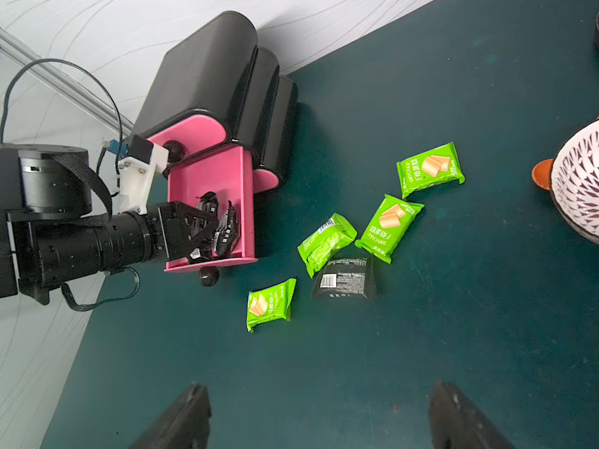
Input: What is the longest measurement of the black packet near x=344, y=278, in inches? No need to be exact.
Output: 3 inches.
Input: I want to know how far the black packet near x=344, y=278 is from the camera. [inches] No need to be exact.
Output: 15 inches.
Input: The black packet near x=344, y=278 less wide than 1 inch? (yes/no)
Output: No.
